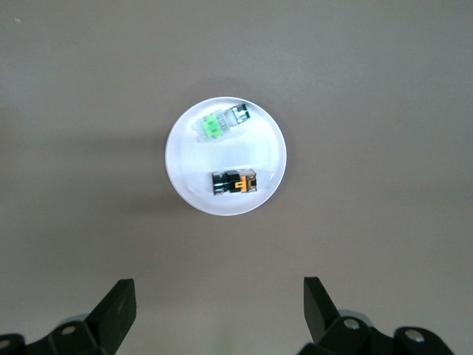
Query: Would the small white plate located at [185, 159] be close enough for the gripper fingertips to reach if they can move at most 73 cm in a straight line? Answer yes or no.
Result: Yes.
Query: Would the gripper fingertips be able to reach the green-and-grey switch located at [220, 123] by moving at most 70 cm in a straight line? Answer yes or no.
Result: Yes.
Query: Which vertical direction in the image is the green-and-grey switch located at [220, 123] from the orange switch located at [233, 182]? Answer up or down.
Result: up
